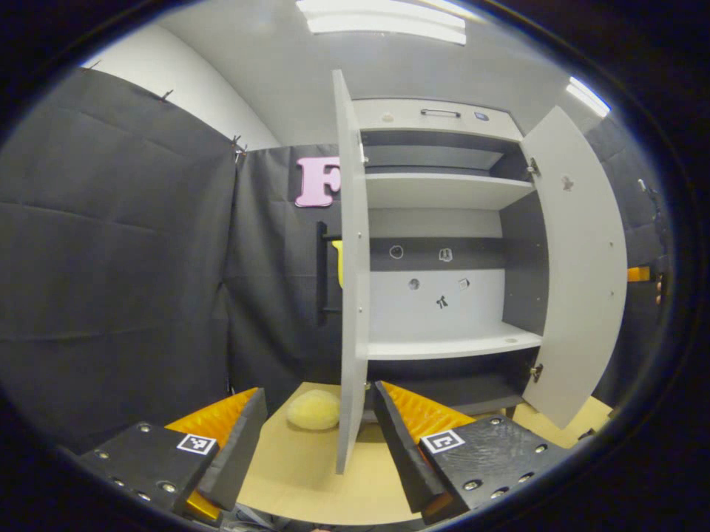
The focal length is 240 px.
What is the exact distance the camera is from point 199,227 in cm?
86.1

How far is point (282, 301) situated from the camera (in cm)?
102.5

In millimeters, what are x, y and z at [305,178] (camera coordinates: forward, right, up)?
(1158, -247, 532)

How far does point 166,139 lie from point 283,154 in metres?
0.681

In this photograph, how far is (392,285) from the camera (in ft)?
2.586

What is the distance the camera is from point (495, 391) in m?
0.541

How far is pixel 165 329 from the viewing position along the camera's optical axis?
61.8 cm

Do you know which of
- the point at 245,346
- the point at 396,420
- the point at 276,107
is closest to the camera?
the point at 396,420

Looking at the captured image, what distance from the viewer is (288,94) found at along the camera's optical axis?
1779 mm

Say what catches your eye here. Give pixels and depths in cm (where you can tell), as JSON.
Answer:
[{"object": "white cabinet", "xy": [444, 192], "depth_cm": 62.1}, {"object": "wooden table", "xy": [303, 473]}]

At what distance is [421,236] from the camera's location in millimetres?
783

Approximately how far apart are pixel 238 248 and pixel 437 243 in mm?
904

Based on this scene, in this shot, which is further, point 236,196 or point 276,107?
point 276,107

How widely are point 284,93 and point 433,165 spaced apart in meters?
2.122

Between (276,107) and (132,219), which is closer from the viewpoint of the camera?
(132,219)

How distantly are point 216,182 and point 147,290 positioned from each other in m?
0.712

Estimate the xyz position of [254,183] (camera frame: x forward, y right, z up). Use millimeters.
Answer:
(1129, -528, 516)

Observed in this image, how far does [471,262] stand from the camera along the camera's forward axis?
29.98 inches
